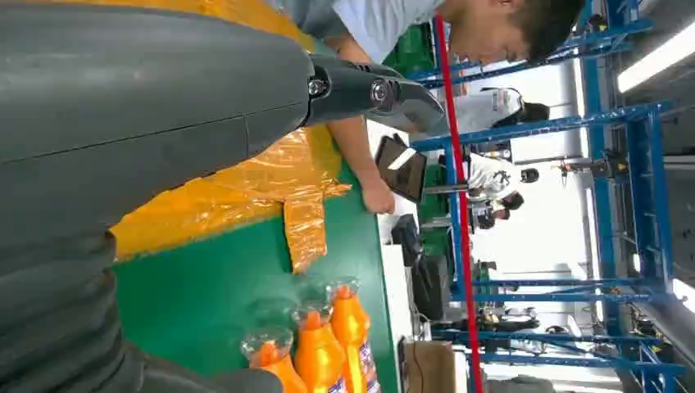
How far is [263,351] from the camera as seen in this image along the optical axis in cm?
41.5

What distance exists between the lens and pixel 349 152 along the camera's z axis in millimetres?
713
